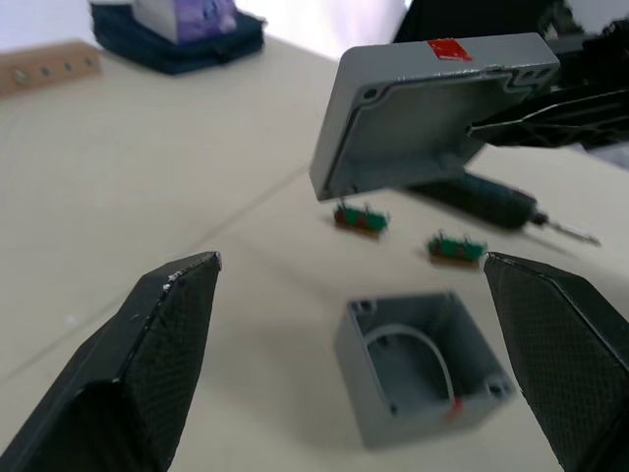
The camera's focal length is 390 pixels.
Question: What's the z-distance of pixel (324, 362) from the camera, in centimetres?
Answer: About 23.5 cm.

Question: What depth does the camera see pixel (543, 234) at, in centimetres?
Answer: Roughly 37.9 cm.

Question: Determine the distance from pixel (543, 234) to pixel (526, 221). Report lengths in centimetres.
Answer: Just about 2.5 cm.

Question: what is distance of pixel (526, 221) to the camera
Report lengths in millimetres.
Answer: It's about 373 mm away.

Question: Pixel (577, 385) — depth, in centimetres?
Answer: 6.5 cm.

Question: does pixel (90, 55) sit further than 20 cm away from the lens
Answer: yes

